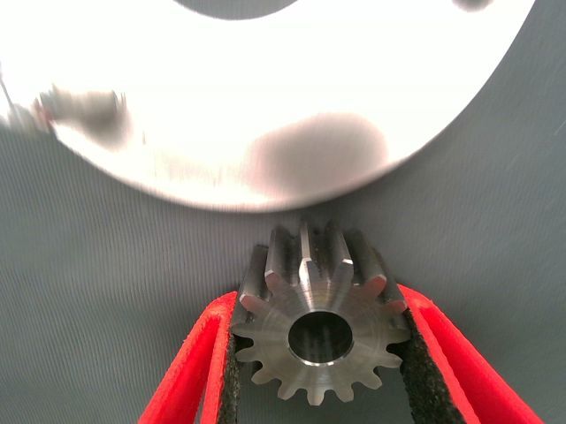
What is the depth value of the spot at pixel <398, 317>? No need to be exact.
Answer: About 8cm.
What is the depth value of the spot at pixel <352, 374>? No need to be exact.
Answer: About 8cm.
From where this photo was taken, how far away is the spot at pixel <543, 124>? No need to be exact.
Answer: About 9cm.
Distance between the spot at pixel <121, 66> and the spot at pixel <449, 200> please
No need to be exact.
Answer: About 9cm.
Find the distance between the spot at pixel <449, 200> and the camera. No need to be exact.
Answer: About 10cm.
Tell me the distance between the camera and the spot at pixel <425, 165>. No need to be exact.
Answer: About 9cm.
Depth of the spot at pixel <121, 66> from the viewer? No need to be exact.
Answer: About 8cm.
